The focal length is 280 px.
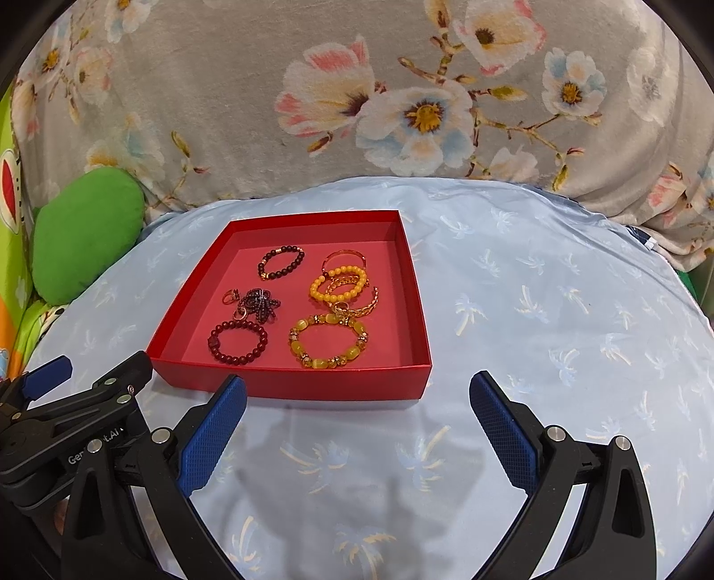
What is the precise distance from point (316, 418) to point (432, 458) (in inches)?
3.72

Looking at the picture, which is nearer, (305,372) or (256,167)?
(305,372)

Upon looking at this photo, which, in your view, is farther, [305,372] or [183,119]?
[183,119]

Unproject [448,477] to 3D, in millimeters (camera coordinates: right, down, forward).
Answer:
(64, 127, 161)

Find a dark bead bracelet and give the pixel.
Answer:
[281, 263]

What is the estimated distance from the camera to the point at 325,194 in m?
0.450

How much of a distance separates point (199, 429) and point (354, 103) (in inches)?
19.47

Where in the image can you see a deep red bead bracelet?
[238, 344]

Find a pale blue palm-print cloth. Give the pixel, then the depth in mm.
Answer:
(536,312), 270 mm

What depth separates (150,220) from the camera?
1.727ft

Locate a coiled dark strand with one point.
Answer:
[261,304]

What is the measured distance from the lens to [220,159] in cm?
45.4

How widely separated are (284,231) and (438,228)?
0.723 feet

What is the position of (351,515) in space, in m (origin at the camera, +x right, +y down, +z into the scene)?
(-0.005, 0.148, 0.147)

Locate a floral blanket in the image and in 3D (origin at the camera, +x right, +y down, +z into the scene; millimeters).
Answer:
[268, 112], at (-159, -332, 387)

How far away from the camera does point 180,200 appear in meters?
0.520

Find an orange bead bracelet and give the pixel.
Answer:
(337, 283)

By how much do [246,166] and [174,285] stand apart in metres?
0.289

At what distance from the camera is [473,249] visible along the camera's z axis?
0.356 m

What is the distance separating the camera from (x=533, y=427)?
63 mm

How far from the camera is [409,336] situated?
0.256 m

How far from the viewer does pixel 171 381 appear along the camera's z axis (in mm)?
209

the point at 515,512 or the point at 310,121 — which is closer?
the point at 515,512
